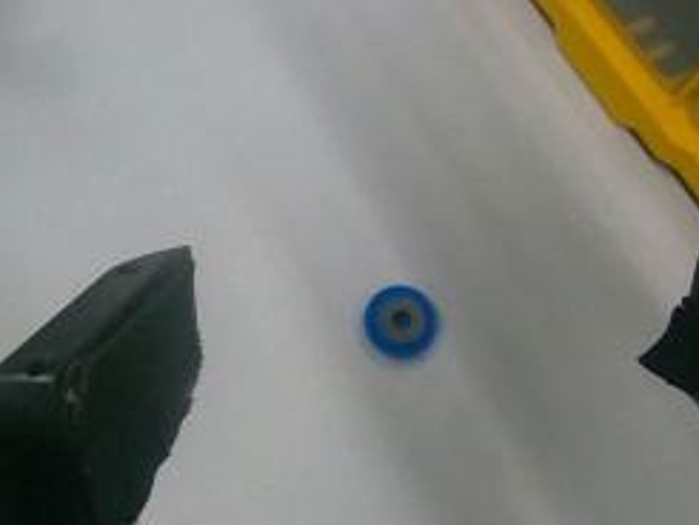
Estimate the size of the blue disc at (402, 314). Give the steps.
Actual size ≈ 2.8 cm
Edges: (402, 286), (402, 358)
Apparent size = 358 - 286 = 72 px
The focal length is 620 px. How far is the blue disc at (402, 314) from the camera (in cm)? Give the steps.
Distance = focal length * actual size / apparent size = 620 * 2.8 / 72 = 24.1 cm
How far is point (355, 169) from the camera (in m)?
0.270
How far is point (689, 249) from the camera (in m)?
0.266
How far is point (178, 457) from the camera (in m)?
0.228
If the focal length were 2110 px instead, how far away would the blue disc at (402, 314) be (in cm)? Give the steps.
Distance = focal length * actual size / apparent size = 2110 * 2.8 / 72 = 82.1 cm
